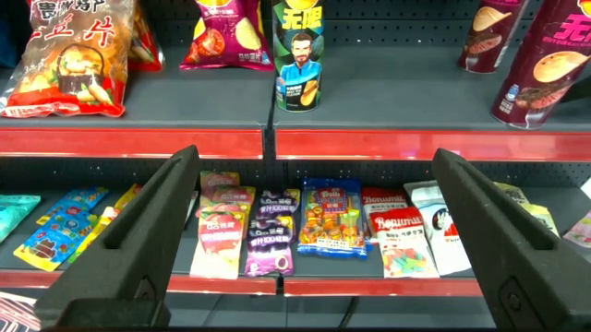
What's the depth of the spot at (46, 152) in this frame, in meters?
0.426 m
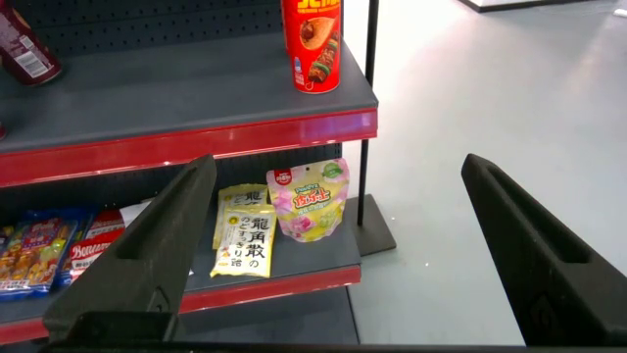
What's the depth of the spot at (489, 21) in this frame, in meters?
2.775 m
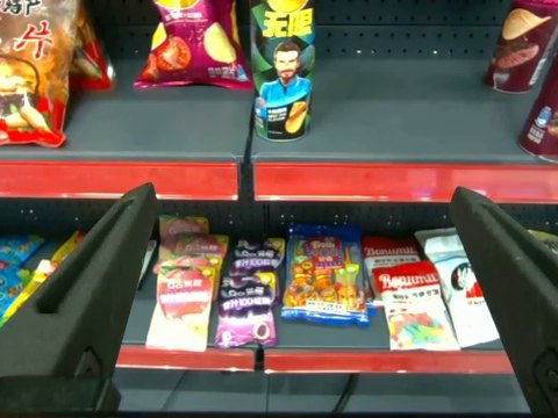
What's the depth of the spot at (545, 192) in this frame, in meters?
0.408 m
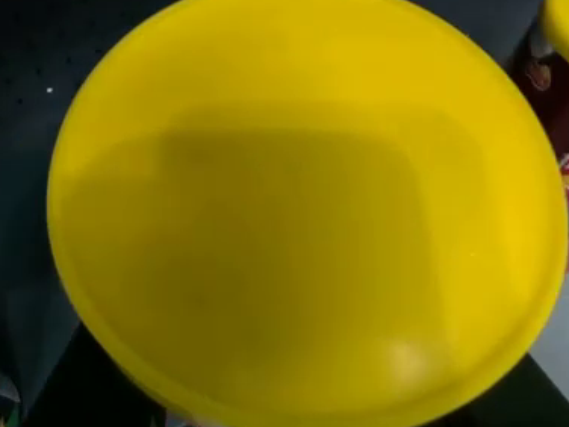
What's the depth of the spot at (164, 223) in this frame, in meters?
0.061 m
